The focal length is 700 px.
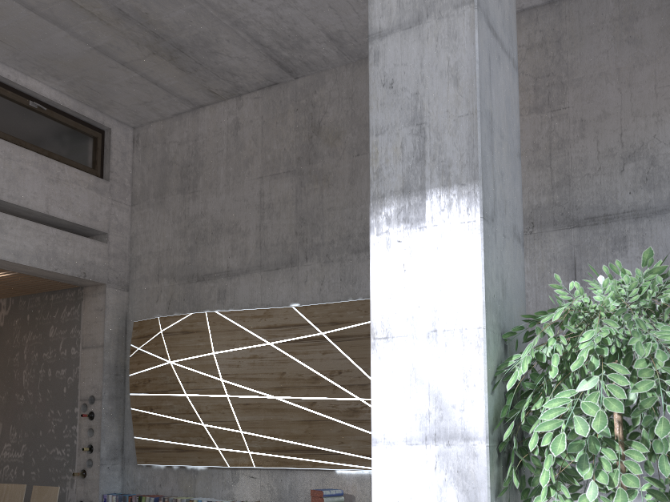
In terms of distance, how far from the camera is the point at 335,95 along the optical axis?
698cm

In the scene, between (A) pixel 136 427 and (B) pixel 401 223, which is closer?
(B) pixel 401 223

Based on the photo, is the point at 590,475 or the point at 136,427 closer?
the point at 590,475

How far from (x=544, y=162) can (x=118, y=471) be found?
17.2ft

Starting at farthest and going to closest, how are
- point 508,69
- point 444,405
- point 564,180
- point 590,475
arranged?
1. point 564,180
2. point 508,69
3. point 444,405
4. point 590,475

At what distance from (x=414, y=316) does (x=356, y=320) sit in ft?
13.1

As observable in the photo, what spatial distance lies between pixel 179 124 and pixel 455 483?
21.5 feet

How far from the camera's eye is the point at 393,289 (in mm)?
2384

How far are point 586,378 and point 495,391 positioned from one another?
0.34 meters

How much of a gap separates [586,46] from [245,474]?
475 centimetres

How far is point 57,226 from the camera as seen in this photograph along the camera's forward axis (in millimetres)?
7473

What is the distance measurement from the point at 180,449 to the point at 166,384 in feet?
2.20

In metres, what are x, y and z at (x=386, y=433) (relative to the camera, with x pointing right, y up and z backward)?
(0.17, -0.60, -2.28)

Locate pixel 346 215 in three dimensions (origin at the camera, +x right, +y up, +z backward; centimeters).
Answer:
(10, 32, -662)

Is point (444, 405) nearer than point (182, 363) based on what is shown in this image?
Yes

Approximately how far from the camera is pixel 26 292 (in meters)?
8.04

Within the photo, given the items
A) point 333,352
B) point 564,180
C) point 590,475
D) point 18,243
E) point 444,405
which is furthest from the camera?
point 18,243

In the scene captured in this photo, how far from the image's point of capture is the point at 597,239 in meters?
5.43

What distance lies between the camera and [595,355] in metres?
1.97

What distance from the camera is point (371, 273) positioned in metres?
2.44

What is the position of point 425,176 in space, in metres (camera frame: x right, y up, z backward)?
(0.30, 0.25, -2.42)

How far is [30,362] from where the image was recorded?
7.96 metres

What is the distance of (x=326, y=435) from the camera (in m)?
6.12
